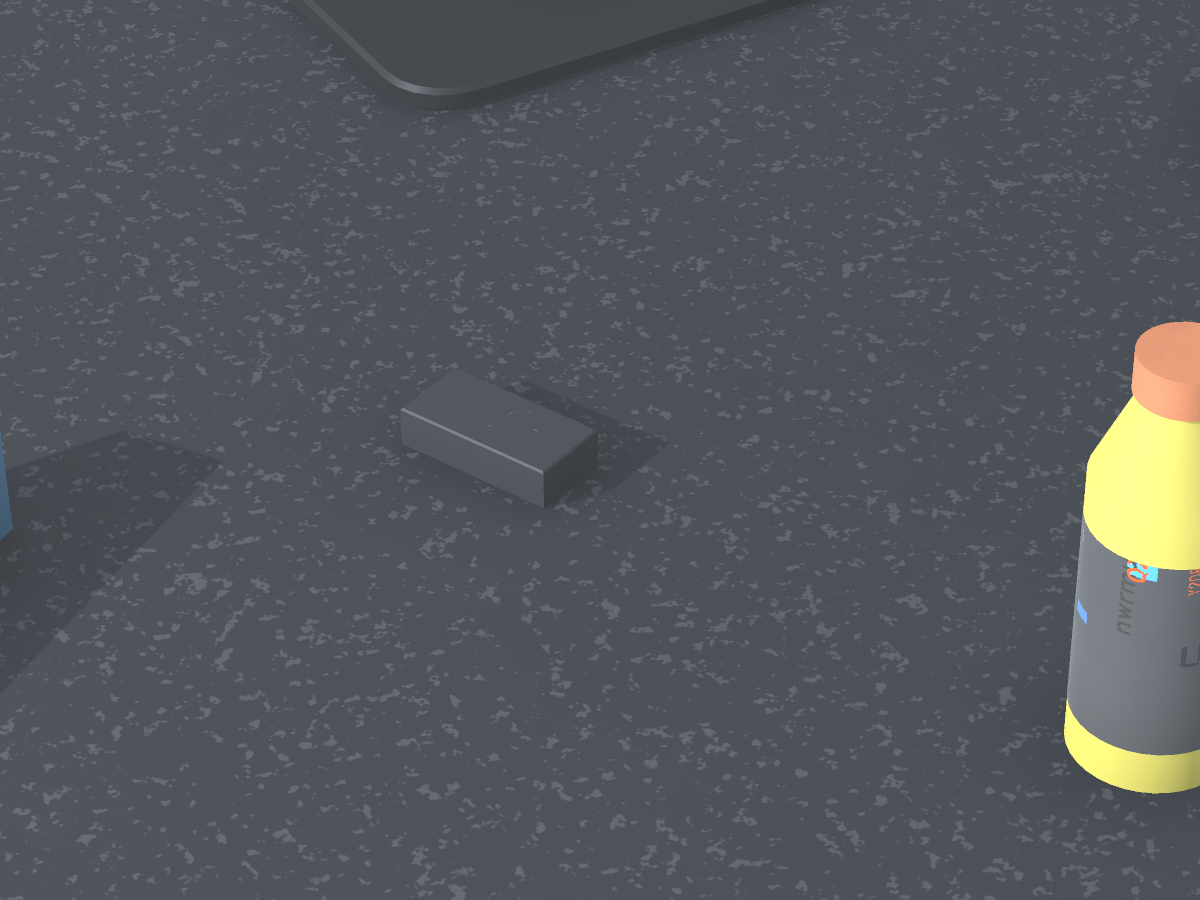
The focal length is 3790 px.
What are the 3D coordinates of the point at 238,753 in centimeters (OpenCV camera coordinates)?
(-10.9, 9.1, 113.7)

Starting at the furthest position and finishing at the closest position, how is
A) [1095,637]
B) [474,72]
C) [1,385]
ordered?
[474,72], [1,385], [1095,637]

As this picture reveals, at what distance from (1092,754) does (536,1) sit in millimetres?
474

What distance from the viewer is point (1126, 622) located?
1086mm

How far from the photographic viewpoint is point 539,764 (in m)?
1.132

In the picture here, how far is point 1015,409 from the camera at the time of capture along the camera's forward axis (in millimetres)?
1275

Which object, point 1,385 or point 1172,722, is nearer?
point 1172,722

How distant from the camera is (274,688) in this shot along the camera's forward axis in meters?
1.161

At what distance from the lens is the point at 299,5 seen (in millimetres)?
1487

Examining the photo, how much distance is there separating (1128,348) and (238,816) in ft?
1.223

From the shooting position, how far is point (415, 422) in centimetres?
125.1

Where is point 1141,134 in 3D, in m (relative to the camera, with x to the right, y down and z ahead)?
(0.202, -0.118, 1.414)

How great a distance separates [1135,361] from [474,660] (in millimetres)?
238

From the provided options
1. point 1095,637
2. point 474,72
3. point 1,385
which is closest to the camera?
point 1095,637

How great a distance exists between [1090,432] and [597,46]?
0.289m

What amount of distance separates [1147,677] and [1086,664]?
21 millimetres

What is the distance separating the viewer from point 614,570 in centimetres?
120.7

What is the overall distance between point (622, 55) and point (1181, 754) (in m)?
0.450

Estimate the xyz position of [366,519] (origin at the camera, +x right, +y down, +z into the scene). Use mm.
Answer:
(-76, 23, 1229)

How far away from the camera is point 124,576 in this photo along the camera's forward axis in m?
1.206

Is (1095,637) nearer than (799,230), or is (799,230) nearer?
(1095,637)

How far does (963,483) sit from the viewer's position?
1.242 meters

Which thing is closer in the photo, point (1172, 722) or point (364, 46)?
point (1172, 722)
